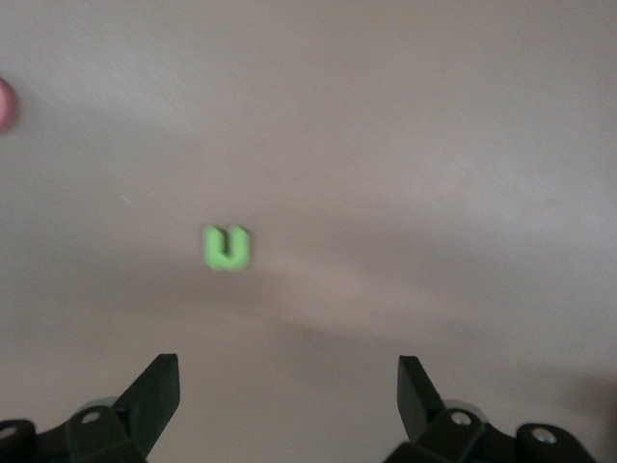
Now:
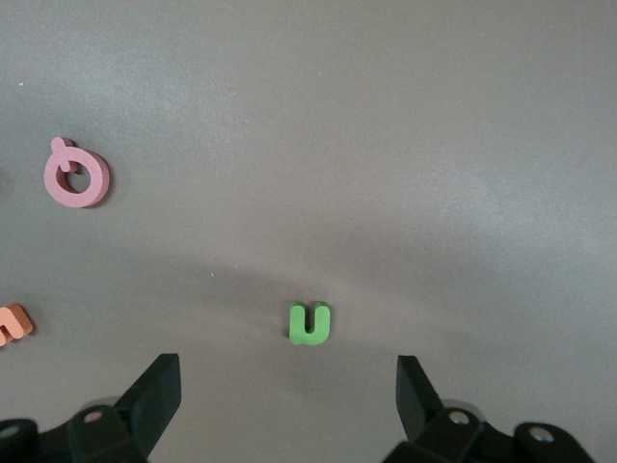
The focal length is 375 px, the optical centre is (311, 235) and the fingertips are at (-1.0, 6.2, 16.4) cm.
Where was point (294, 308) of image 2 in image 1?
[211, 231]
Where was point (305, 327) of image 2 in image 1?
[223, 251]
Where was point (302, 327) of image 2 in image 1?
[220, 251]
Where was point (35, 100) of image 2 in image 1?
out of view
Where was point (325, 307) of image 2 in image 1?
[244, 231]
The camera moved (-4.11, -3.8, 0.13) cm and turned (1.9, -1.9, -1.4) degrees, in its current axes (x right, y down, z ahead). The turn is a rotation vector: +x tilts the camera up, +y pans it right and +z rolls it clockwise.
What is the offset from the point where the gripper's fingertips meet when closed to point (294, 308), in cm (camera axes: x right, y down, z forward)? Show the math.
Same point in image 1: (211, 231)
Lens distortion: small
Without the rotation = (211, 231) rotated by (-1.9, 1.9, 1.4) degrees = (224, 241)
Shift in x = 224 − 294 = -70 px
Pixels from centre = 224 − 311 = -87 px
Depth = (focal length × move right − pixels from centre × move ahead) ÷ shift = (375 × (-4.11) − (-87) × 0.13) ÷ (-70) = (-1541.25 − (-11.31)) ÷ (-70) = -1529.94 ÷ (-70) = 21.9 cm
Right of the camera = (x − centre x) × depth ÷ focal length = (294 − 311) × 21.9 ÷ 375 = -1.0 cm
Down from the camera = (y − centre y) × depth ÷ focal length = (308 − 235) × 21.9 ÷ 375 = 4.3 cm
From the fingertips = (right, down, depth) − fingertips = (-1.0, 4.3, 21.9) − (-1.0, 6.2, 16.4) = (0.0, -1.9, 5.5) cm
Between the fingers? no
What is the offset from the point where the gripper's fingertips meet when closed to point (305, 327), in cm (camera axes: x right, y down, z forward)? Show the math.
Same point in image 1: (223, 251)
Lens distortion: small
Without the rotation = (223, 251) rotated by (-1.9, 1.9, 1.4) degrees = (235, 261)
Shift in x = 235 − 305 = -70 px
Pixels from centre = 235 − 311 = -76 px
Depth = (focal length × move right − pixels from centre × move ahead) ÷ shift = (375 × (-4.11) − (-76) × 0.13) ÷ (-70) = (-1541.25 − (-9.88)) ÷ (-70) = -1531.37 ÷ (-70) = 21.9 cm
Right of the camera = (x − centre x) × depth ÷ focal length = (305 − 311) × 21.9 ÷ 375 = -0.4 cm
Down from the camera = (y − centre y) × depth ÷ focal length = (327 − 235) × 21.9 ÷ 375 = 5.4 cm
From the fingertips = (right, down, depth) − fingertips = (-0.4, 5.4, 21.9) − (-1.0, 6.2, 16.4) = (0.6, -0.8, 5.5) cm
Between the fingers? no
